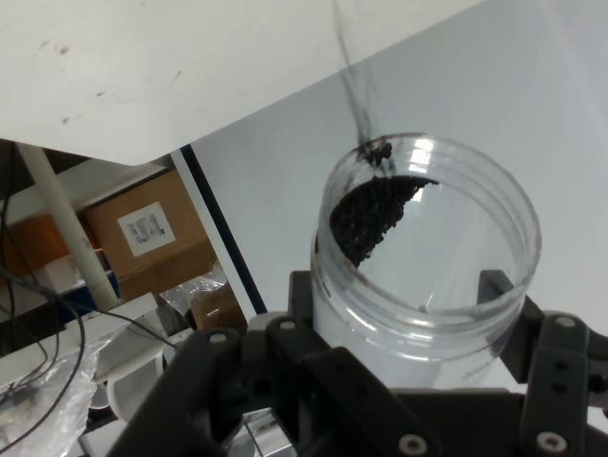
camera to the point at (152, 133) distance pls 643 mm
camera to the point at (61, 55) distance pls 379 mm
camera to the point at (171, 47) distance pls 444 mm
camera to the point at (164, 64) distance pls 470 mm
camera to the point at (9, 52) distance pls 346 mm
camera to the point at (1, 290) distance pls 1162 mm
